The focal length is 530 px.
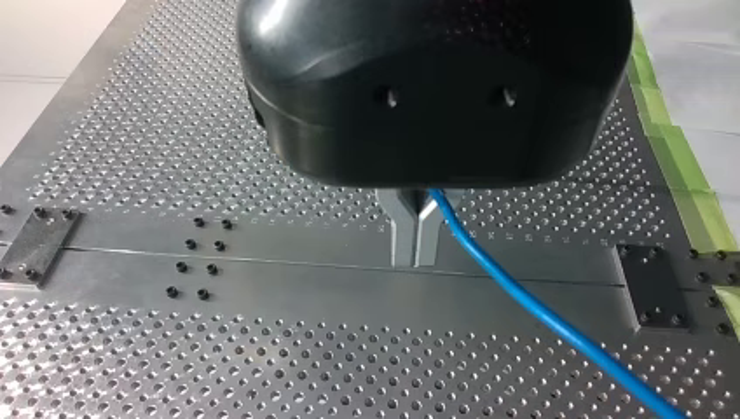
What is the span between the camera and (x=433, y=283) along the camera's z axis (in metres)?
0.53

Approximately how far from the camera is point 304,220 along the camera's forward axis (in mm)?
582

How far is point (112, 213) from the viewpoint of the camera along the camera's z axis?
58.2cm

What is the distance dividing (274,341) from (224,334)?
0.05 m

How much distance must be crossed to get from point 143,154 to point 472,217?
15.75 inches

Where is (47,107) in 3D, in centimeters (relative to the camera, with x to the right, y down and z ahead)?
(-43.1, -15.6, 69.9)

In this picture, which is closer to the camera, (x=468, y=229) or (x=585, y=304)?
(x=585, y=304)

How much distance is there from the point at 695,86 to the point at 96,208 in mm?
813

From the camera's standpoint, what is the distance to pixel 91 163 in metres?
0.63

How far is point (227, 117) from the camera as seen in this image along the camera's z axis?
694 mm

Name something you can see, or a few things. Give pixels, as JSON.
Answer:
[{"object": "cable", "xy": [543, 315]}]

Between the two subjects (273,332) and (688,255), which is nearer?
(273,332)

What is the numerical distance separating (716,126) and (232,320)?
0.66 m

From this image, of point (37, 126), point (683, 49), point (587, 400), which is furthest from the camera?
point (683, 49)

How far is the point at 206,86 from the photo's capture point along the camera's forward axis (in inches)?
29.09

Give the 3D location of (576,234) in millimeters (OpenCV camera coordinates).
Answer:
(218, 10, 578)

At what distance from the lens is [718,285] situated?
537 millimetres

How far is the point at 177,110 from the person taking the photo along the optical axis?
701mm
